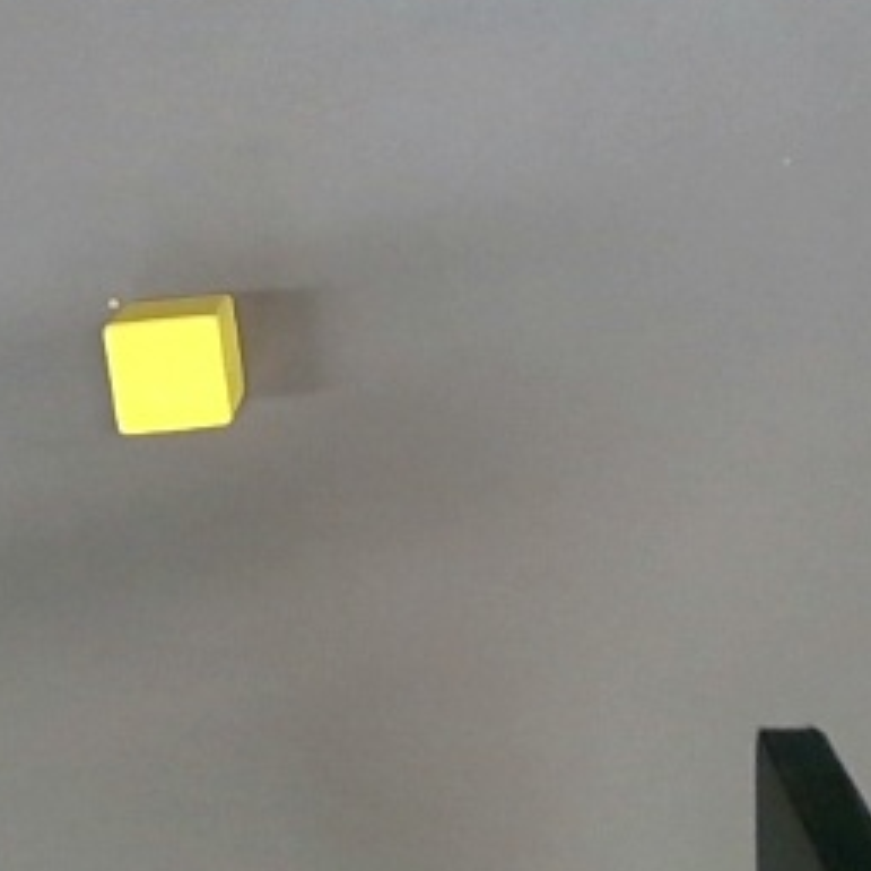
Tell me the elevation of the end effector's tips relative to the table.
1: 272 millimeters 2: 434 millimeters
2
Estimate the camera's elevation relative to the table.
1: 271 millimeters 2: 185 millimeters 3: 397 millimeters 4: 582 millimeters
4
